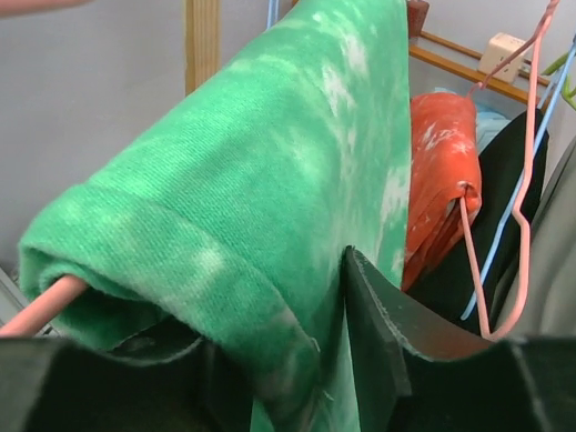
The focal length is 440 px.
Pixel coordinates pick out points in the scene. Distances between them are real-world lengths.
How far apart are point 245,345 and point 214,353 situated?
13mm

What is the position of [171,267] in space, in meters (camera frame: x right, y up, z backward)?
(-0.021, -0.009, -0.080)

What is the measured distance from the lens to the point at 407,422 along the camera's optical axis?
0.061m

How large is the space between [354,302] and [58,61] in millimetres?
615

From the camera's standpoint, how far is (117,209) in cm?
8.2

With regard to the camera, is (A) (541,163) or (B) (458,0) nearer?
(A) (541,163)

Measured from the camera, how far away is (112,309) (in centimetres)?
9.8

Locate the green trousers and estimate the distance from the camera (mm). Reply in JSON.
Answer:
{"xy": [278, 186], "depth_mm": 103}

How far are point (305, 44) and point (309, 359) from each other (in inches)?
3.72

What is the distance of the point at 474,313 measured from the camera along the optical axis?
1.041 feet

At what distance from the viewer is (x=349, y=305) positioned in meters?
0.124

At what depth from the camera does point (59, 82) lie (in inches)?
23.64

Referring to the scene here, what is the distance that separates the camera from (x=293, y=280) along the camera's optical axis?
99 millimetres

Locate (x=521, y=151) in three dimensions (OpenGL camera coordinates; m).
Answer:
(0.219, 0.060, -0.393)

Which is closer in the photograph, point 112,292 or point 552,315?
point 112,292

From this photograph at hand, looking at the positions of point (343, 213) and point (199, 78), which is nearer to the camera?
point (343, 213)

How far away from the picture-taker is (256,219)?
0.095 meters

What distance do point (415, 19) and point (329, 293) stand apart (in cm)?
73.1
